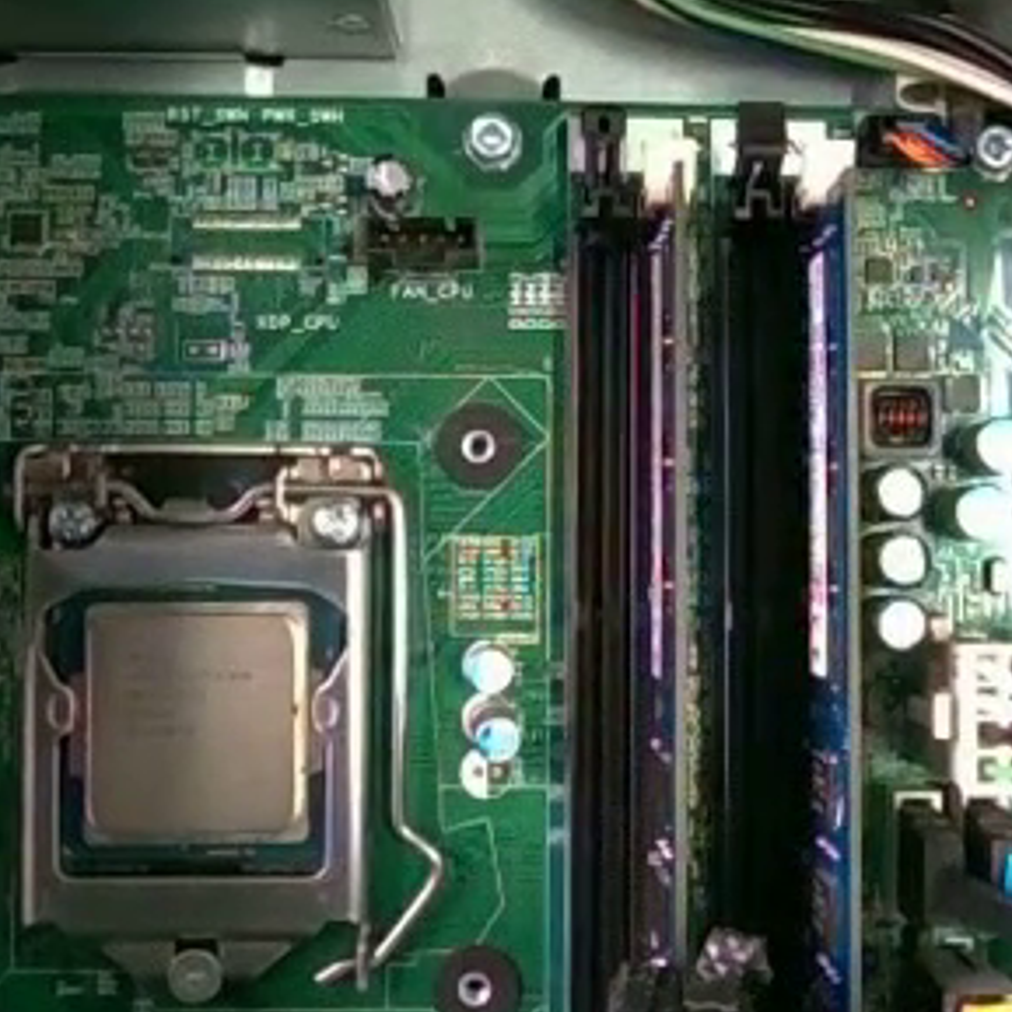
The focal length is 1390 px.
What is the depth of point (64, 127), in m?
0.20
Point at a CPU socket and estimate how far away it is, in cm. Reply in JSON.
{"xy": [215, 674], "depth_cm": 18.7}
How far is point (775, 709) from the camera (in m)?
0.19
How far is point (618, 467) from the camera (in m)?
0.19
